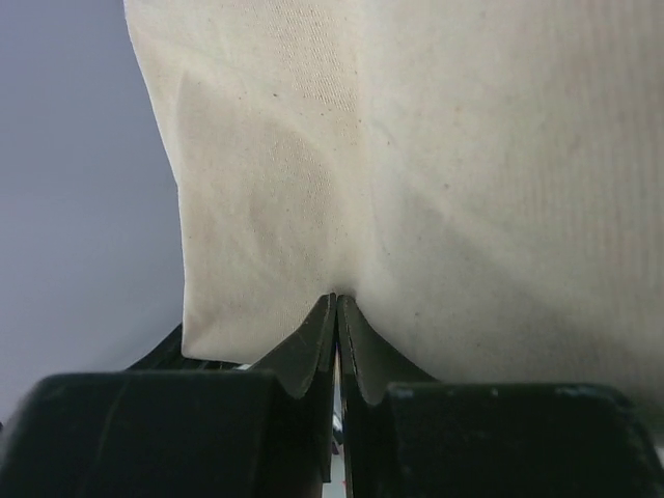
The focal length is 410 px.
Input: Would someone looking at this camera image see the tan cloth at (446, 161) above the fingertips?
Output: yes
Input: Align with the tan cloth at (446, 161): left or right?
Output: right
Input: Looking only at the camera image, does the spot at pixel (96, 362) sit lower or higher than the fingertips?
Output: lower
